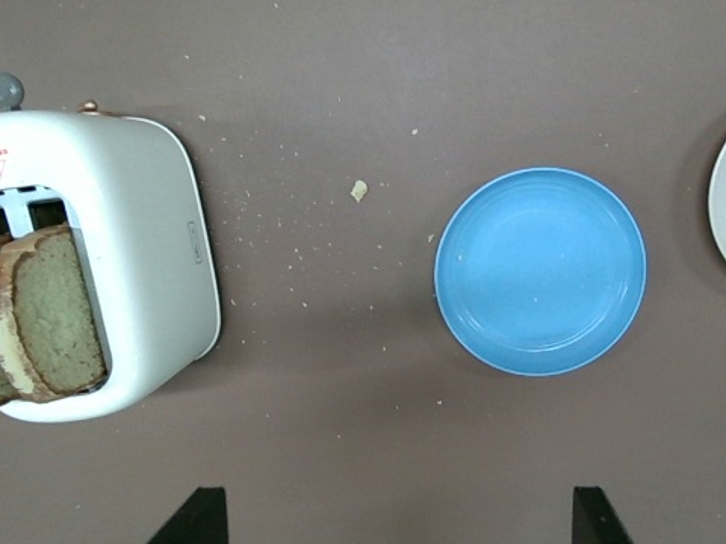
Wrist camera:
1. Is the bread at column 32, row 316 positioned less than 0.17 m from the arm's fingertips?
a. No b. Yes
a.
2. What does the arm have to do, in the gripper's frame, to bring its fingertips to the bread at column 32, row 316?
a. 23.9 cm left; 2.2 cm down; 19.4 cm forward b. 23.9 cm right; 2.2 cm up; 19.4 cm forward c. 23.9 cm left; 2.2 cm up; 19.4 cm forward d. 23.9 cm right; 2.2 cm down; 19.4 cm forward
c.
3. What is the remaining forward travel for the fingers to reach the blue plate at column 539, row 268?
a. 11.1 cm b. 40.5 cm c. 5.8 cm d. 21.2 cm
b.
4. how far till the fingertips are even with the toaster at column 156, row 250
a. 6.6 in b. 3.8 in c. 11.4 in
c.
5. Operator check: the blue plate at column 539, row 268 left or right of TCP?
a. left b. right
b.
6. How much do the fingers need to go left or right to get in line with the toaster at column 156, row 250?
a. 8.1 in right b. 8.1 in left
b.
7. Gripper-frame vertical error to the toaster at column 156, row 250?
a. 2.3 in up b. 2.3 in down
a.
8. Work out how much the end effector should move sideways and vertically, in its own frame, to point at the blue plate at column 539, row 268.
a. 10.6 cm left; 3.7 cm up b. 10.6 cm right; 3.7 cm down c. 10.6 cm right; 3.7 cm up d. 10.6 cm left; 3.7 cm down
c.
